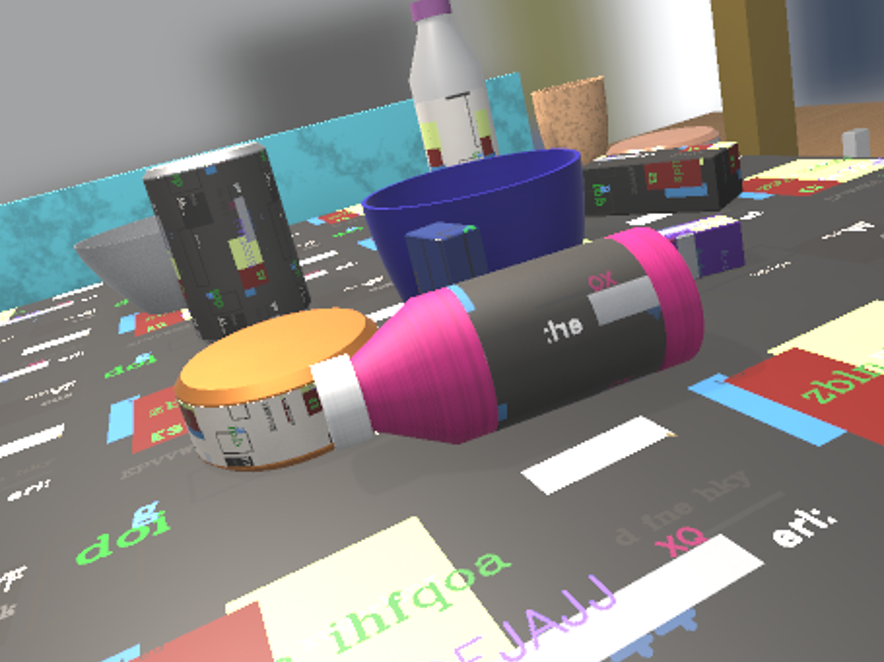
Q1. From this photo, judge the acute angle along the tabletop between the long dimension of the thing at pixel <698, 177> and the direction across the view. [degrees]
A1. 41

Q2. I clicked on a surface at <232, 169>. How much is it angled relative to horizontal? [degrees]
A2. 89

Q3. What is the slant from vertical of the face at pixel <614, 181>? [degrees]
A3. 0

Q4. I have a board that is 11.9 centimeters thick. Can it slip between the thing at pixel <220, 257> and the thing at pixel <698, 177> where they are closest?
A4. yes

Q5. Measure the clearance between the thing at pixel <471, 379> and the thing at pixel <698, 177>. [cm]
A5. 19.0

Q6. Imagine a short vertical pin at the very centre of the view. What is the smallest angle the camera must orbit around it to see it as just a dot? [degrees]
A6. 69

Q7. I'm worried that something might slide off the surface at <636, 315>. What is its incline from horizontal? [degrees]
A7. 75

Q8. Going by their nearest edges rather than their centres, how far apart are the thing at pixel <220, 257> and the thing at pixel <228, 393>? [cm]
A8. 8.4

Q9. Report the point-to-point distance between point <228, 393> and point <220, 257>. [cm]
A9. 16.3

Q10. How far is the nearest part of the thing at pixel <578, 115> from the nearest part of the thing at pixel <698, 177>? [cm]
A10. 10.0

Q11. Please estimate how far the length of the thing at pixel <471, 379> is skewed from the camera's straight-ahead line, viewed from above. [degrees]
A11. 78

